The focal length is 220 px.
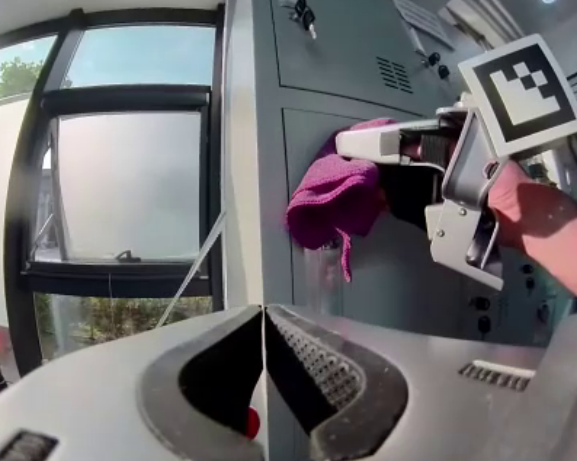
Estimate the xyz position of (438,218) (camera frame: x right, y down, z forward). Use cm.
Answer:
(11.5, -0.6, 15.6)

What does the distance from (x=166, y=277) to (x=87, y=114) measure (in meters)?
0.896

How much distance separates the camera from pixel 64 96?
60.0 centimetres

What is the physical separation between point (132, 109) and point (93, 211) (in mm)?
533

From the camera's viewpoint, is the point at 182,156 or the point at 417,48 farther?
the point at 182,156

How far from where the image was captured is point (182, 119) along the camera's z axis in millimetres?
889

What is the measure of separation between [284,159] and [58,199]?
122.9 cm

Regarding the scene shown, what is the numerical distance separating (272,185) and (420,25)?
573 mm

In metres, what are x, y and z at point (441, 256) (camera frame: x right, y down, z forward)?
(0.114, 0.022, 0.152)

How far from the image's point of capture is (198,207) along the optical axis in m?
0.822

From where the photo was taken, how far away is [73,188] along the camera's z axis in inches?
29.64

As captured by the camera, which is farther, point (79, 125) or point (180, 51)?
point (180, 51)

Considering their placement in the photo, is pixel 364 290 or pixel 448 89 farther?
pixel 448 89

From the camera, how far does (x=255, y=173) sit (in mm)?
211

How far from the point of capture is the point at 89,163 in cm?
76.6

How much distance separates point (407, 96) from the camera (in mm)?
298

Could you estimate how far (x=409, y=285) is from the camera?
268 millimetres

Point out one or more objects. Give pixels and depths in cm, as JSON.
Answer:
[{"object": "cloth", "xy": [337, 195], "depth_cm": 17.7}]
